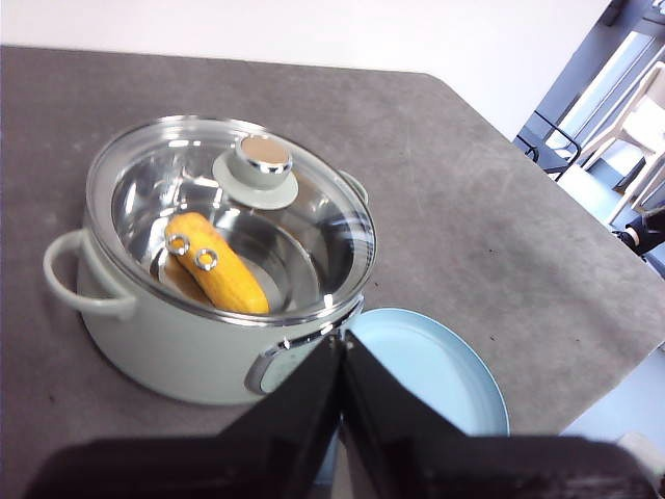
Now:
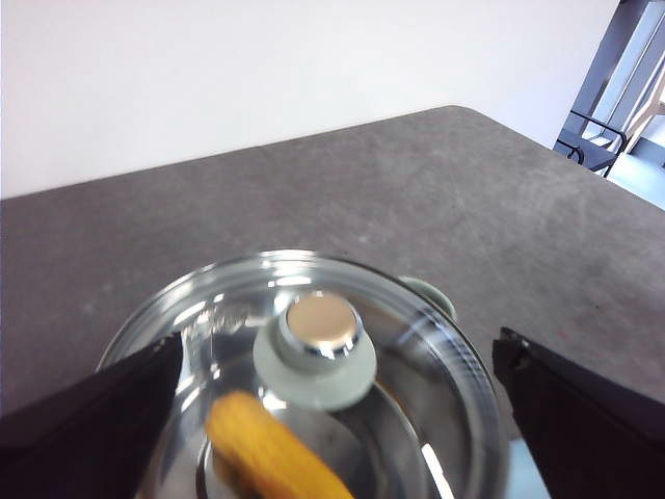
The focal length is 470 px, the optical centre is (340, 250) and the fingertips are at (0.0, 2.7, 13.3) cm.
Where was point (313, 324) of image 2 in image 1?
[259, 151]
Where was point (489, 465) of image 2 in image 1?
[355, 280]
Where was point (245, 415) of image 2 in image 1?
[197, 223]
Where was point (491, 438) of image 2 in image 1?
[363, 268]
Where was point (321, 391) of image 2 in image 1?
[255, 197]
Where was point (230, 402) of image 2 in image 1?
[187, 215]
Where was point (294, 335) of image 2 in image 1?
[244, 153]
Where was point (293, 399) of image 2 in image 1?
[235, 197]
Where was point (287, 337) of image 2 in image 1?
[239, 153]
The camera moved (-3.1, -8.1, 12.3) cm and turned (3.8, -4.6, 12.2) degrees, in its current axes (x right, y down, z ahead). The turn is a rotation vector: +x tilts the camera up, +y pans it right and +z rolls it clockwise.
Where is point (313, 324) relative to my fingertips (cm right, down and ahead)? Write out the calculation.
In image 1: (259, 151)
Lens distortion: small
With the camera's turn undone = (259, 151) rotated by (-3.8, 4.6, -12.2) degrees = (282, 199)
Disparity in y = 199 − 324 = -125 px
Pixels from centre = 199 − 250 = -51 px
Depth = (focal length × move down − pixels from centre × move ahead) / disparity = (470 × (-8.1) − (-51) × 12.3) / (-125) = (-3807 − (-627.3)) / (-125) = -3179.7 / (-125) = 25.4 cm
Right of the camera = (x − centre x) × depth / focal length = (313 − 340) × 25.4 / 470 = -1.5 cm
Down from the camera = (y − centre y) × depth / focal length = (324 − 250) × 25.4 / 470 = 4.0 cm
From the fingertips = (right, down, depth) − fingertips = (-1.5, 4.0, 25.4) − (0.0, 2.7, 13.3) = (-1.5, 1.3, 12.1) cm
Would closing now pinch that exact spot? no
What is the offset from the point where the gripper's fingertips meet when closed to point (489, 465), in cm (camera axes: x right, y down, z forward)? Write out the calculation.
In image 1: (355, 280)
Lens distortion: small
With the camera's turn undone = (355, 280) rotated by (-3.8, 4.6, -12.2) degrees = (402, 304)
Disparity in y = 304 − 465 = -161 px
Pixels from centre = 304 − 250 = 54 px
Depth = (focal length × move down − pixels from centre × move ahead) / disparity = (470 × (-8.1) − 54 × 12.3) / (-161) = (-3807 − 664.2) / (-161) = -4471.2 / (-161) = 27.8 cm
Right of the camera = (x − centre x) × depth / focal length = (489 − 340) × 27.8 / 470 = 8.8 cm
Down from the camera = (y − centre y) × depth / focal length = (465 − 250) × 27.8 / 470 = 12.7 cm
From the fingertips = (right, down, depth) − fingertips = (8.8, 12.7, 27.8) − (0.0, 2.7, 13.3) = (8.8, 10.0, 14.5) cm
Would closing now pinch that exact spot? no
